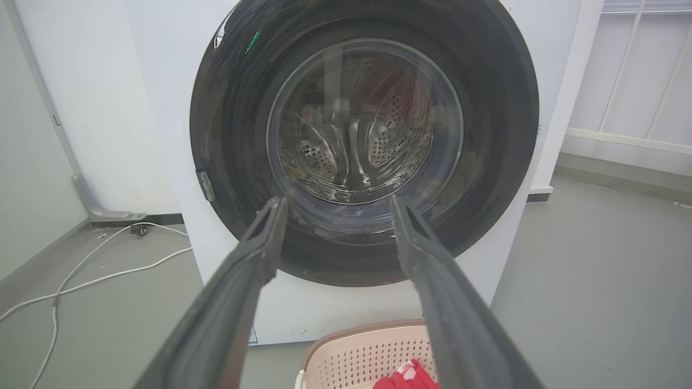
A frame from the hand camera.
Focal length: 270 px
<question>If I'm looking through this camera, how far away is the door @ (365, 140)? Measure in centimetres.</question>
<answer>45.6 cm.</answer>
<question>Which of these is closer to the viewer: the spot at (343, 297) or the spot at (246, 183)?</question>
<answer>The spot at (246, 183).</answer>
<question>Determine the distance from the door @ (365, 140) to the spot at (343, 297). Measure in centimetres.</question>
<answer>32.0 cm.</answer>
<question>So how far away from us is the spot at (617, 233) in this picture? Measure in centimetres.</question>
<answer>97.3 cm.</answer>
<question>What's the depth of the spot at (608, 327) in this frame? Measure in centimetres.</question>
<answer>63.8 cm.</answer>
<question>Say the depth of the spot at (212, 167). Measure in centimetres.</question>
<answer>37.3 cm.</answer>
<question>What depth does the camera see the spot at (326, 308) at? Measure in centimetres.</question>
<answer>55.5 cm.</answer>
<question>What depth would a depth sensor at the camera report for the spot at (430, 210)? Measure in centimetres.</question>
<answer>45.8 cm.</answer>
